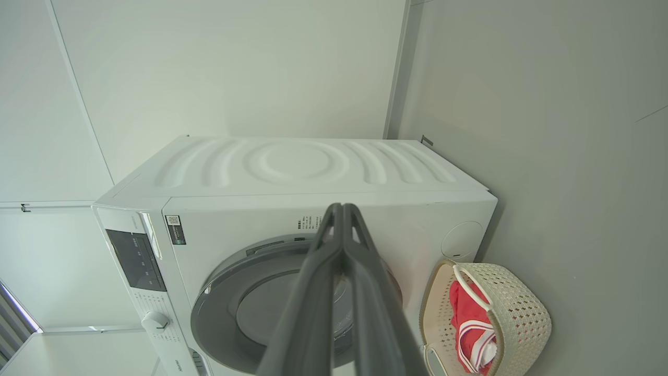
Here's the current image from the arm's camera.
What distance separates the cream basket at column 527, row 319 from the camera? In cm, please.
40.8 centimetres
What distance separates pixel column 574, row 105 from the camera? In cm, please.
41.8 centimetres
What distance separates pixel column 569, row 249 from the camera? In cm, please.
42.9 centimetres
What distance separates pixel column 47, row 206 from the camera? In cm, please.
92.6 centimetres
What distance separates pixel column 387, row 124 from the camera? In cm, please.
103.0 centimetres
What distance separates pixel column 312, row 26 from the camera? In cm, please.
81.3 centimetres
